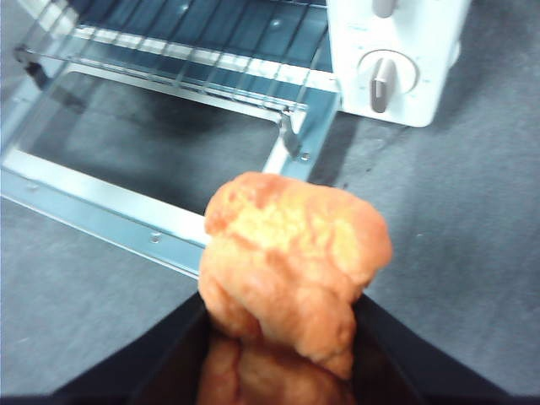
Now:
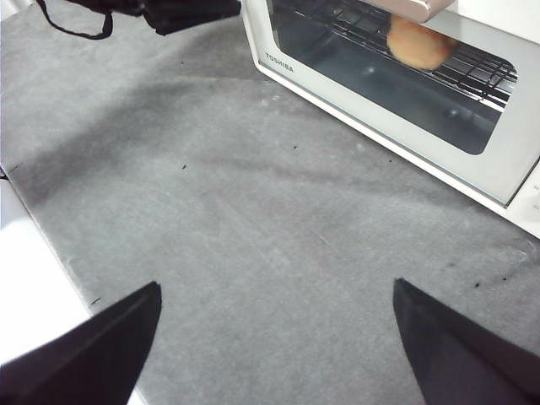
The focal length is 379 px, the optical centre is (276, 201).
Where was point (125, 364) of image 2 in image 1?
on the gripper
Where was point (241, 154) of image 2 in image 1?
[80, 144]
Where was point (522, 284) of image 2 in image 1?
[385, 170]
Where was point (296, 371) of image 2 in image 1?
hidden
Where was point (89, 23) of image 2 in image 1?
out of view
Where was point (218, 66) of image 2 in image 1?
hidden
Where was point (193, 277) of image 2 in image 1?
[63, 292]
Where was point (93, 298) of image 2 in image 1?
out of view
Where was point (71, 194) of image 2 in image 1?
out of view
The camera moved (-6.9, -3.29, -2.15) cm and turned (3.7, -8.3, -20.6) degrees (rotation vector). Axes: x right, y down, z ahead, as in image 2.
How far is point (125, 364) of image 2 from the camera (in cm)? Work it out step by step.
Match in image 1: it moves with the camera, so can't triangulate
Depth ≈ 9.9 cm
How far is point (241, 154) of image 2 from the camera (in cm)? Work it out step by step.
Match in image 1: (80, 144)
Lens distortion: small
Corrected for the turn = (80, 144) rotated by (-3.7, 8.3, 20.6) degrees = (171, 119)
Disparity in x = 171 - 241 = -70 px
Pixels from centre = 171 - 276 = -105 px
Depth = (focal length · move right - pixels from centre · move ahead) / disparity = (379 · (-6.9) - (-105) · (-2.15)) / (-70) = (-2615.1 - 225.75) / (-70) = -2840.85 / (-70) = 40.6 cm
